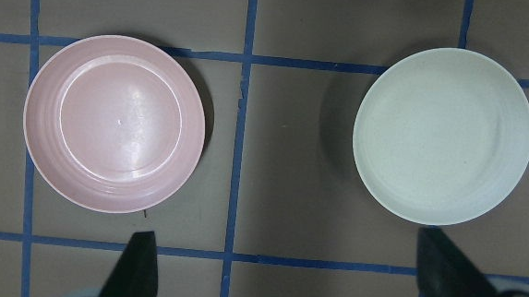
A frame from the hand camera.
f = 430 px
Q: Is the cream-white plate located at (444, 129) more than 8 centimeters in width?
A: Yes.
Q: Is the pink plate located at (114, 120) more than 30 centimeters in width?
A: No.
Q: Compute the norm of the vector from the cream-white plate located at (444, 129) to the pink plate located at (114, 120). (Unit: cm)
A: 38.3 centimeters.
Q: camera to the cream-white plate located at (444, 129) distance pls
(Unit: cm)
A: 49.4 centimeters.
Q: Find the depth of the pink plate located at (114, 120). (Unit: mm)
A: 500 millimeters.
